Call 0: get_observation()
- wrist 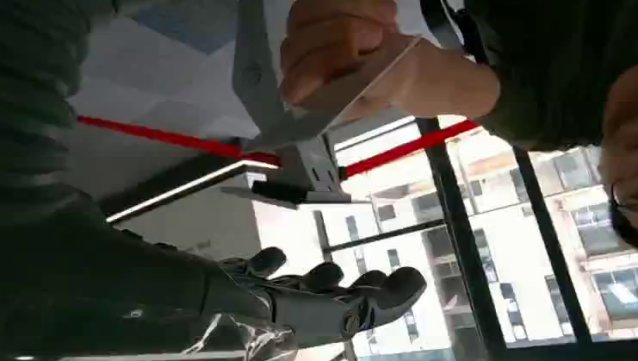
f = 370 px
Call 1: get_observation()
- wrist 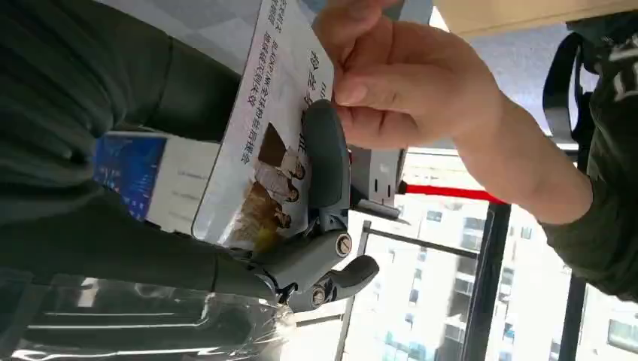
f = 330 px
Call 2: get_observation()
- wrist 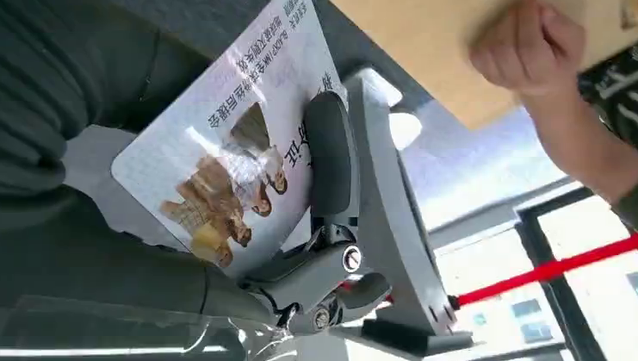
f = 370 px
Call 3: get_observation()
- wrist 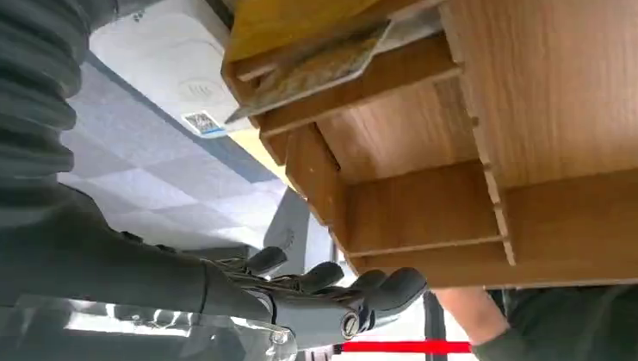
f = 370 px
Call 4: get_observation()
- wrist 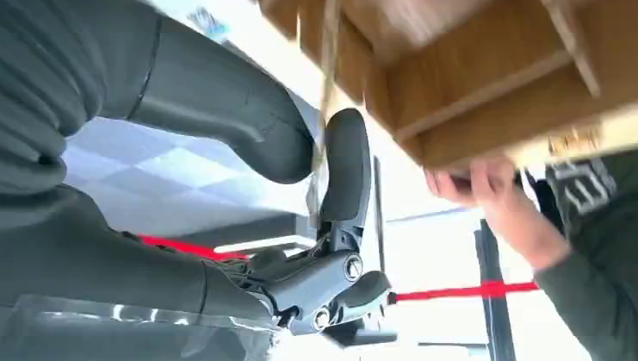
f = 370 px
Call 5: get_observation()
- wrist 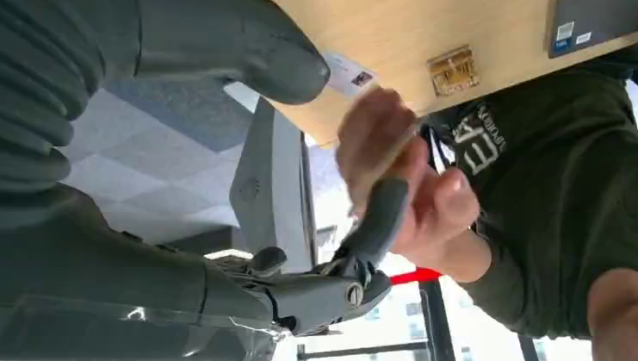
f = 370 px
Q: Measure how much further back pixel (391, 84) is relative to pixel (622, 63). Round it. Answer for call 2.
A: 1.0m.
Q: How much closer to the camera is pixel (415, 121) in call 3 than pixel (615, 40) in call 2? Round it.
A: 0.2m.
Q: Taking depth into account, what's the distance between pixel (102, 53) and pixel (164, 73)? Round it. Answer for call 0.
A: 0.4m.
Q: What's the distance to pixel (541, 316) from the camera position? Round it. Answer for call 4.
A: 2.8m.
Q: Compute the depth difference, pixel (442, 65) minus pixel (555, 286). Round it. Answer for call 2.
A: -2.3m.
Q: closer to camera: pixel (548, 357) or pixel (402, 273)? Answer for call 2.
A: Pixel (402, 273).
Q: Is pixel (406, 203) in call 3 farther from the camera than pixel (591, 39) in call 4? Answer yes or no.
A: Yes.
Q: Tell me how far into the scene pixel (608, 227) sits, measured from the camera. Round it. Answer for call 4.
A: 0.7m.
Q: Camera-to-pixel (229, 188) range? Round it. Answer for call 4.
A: 3.0m.
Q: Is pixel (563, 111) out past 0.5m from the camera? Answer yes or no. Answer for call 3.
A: No.
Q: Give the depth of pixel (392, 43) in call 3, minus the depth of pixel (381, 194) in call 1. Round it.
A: -1.0m.
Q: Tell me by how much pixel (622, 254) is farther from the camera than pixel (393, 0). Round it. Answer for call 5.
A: 0.2m.
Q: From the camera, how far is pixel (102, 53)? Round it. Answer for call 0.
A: 1.9m.
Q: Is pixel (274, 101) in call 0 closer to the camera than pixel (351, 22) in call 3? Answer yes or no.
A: No.
